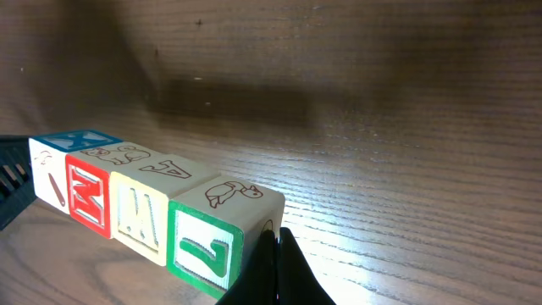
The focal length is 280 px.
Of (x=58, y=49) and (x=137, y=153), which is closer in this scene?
(x=137, y=153)

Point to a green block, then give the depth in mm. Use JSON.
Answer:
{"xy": [204, 249], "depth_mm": 86}

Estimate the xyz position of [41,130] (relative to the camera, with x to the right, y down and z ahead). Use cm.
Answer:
(-19.6, -1.8, 23.4)

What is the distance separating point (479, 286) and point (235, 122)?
0.167m

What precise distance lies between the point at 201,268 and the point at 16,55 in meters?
0.270

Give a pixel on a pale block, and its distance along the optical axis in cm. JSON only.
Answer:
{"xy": [47, 179], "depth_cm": 12.3}

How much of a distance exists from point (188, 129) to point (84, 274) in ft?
0.571

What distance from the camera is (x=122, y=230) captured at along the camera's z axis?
0.103m

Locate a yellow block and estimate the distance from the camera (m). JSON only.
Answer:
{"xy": [140, 213], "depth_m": 0.097}

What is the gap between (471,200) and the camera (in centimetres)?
14.4

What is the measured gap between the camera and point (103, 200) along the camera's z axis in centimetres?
10.5

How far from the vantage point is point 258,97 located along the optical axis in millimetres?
172

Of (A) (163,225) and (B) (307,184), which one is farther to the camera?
(B) (307,184)

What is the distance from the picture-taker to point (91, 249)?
0.236 meters

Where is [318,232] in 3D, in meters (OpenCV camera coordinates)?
(0.031, 0.050, 0.171)

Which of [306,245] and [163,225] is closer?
[163,225]

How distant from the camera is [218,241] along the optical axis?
0.083m

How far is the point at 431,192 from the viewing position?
0.489ft

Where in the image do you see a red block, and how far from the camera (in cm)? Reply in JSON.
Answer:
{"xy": [87, 194], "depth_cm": 11.0}

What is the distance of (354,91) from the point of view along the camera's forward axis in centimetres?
15.5

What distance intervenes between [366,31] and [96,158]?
14.7cm
